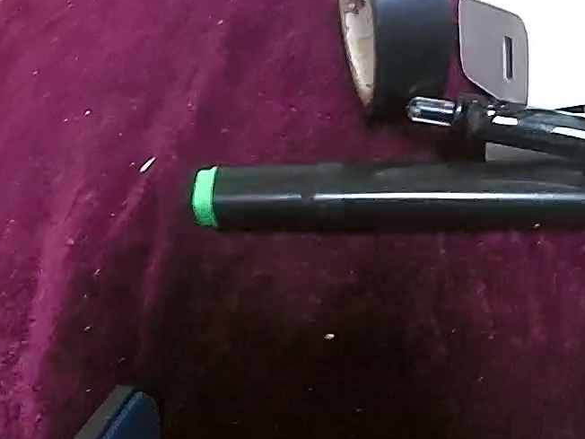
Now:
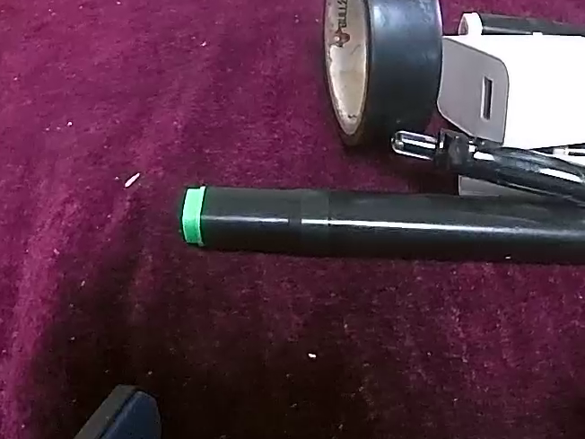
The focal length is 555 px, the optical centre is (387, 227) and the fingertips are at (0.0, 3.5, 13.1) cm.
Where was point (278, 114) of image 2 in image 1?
[295, 89]
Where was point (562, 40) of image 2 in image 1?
out of view
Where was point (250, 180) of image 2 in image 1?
[267, 159]
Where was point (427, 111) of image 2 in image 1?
[443, 75]
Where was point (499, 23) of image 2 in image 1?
out of view
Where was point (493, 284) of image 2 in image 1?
[521, 255]
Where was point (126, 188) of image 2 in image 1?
[140, 173]
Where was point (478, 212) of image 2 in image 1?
[504, 179]
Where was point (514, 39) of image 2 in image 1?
out of view
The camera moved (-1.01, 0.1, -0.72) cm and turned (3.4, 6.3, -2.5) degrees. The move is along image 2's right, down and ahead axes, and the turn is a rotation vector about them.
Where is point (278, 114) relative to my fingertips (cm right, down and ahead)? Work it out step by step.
Match in image 1: (295, 89)
Lens distortion: small
Without the rotation = (295, 89) rotated by (-3.4, -6.3, 2.5) degrees = (238, 115)
Parallax in x = 238 - 278 = -40 px
Pixels from centre = 238 - 387 = -149 px
Depth = (focal length × move right - pixels from centre × move ahead) / parallax = (555 × (-1.01) - (-149) × (-0.72)) / (-40) = (-560.55 - 107.28) / (-40) = -667.83 / (-40) = 16.7 cm
Right of the camera ≈ -3.4 cm
Down from the camera ≈ -3.5 cm
From the fingertips = (right, down, depth) - fingertips = (-3.4, -3.5, 16.7) - (0.0, 3.5, 13.1) = (-3.4, -7.0, 3.6) cm
Between the fingers? no
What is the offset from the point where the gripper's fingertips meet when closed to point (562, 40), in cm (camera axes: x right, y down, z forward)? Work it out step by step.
Match in image 1: out of view, so can't triangulate
Depth ≈ 17.5 cm
Right of the camera ≈ 5.9 cm
Down from the camera ≈ -6.4 cm
From the fingertips = (right, down, depth) - fingertips = (5.9, -6.4, 17.5) - (0.0, 3.5, 13.1) = (5.9, -9.9, 4.4) cm
Between the fingers? no
